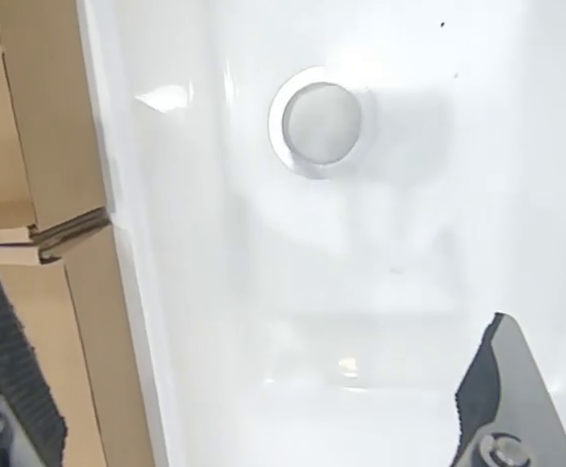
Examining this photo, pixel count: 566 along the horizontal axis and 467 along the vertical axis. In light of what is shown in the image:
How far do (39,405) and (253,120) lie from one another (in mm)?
184

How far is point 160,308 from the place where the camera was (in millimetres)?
281

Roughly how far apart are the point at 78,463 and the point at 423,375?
249 millimetres

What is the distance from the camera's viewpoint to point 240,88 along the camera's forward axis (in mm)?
245

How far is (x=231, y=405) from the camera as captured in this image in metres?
0.291

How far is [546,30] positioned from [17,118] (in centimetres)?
22.4

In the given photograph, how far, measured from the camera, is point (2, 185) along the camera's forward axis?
0.279 metres

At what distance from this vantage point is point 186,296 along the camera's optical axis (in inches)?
10.92

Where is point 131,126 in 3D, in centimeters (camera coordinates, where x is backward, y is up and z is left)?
(-25.8, 5.7, 8.0)

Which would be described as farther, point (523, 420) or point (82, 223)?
point (82, 223)

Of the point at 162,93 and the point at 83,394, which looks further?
the point at 83,394

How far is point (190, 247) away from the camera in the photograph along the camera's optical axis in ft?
0.885

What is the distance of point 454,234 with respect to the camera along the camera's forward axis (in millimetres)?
244

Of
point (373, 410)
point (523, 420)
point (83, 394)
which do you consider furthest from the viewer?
point (83, 394)

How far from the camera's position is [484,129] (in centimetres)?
23.1

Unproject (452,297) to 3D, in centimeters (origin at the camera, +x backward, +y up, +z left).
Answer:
(-25.2, -3.3, -8.6)

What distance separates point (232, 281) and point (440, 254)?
0.362ft
